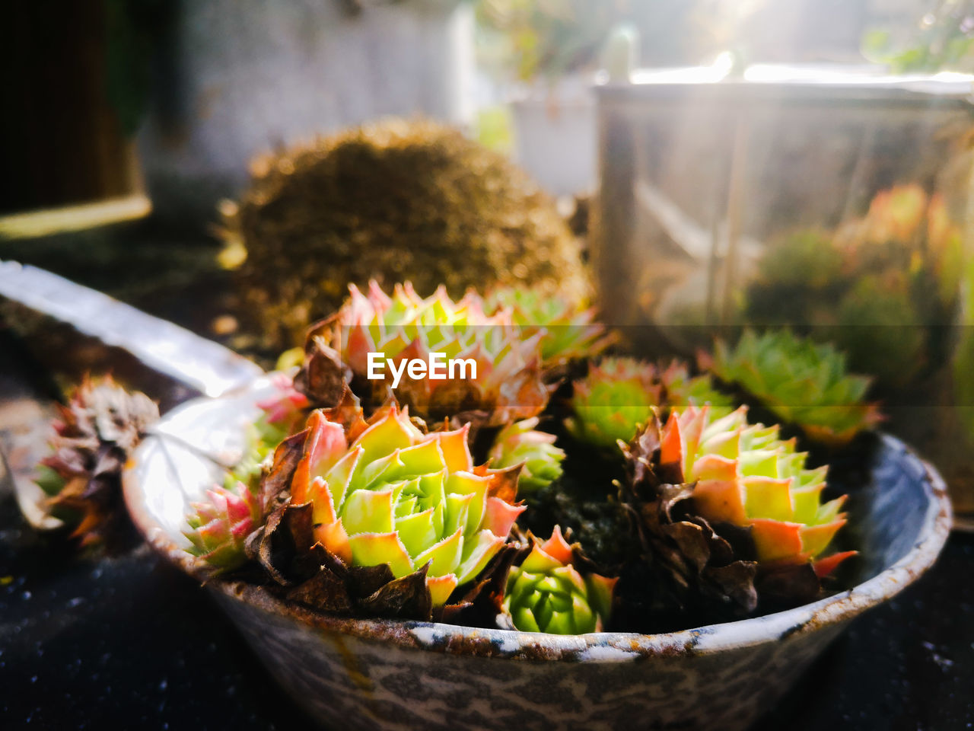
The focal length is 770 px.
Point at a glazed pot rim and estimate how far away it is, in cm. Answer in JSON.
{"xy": [596, 640], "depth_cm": 14.1}
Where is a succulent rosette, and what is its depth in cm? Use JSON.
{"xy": [419, 340], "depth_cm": 17.7}
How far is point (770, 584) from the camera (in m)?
0.168
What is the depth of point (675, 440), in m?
0.169
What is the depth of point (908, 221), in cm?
25.7
